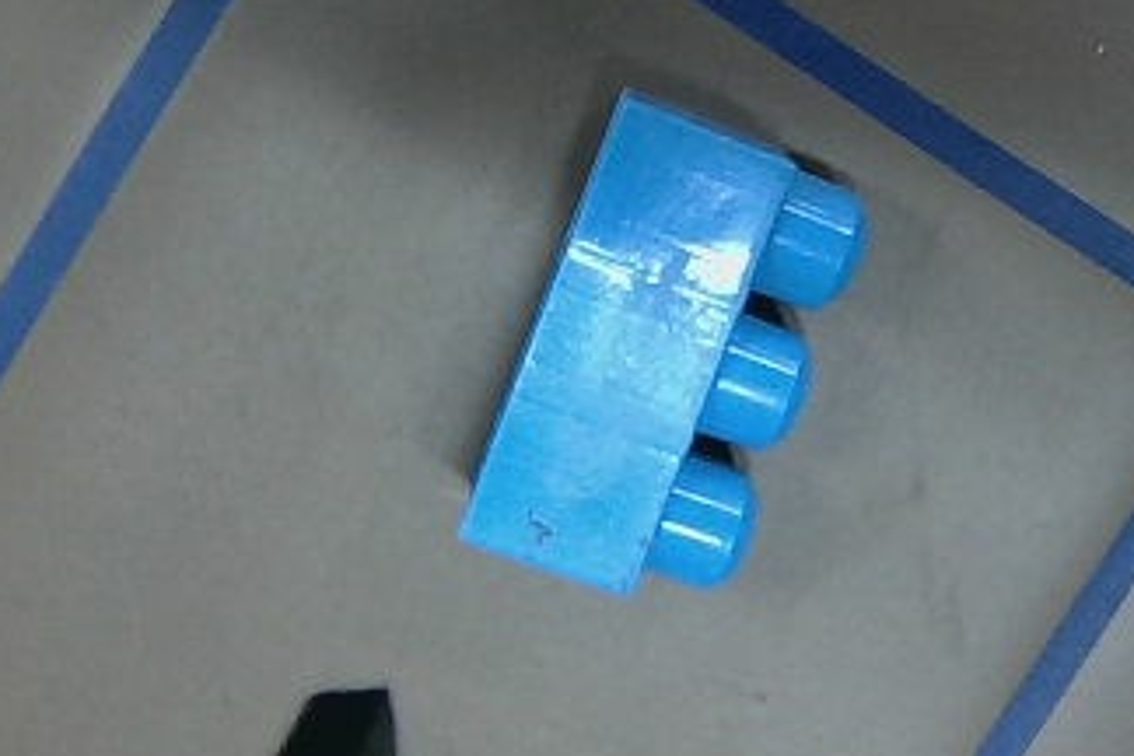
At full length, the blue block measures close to 94 millimeters.
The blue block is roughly 54 millimeters across.
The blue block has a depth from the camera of 321 millimeters.
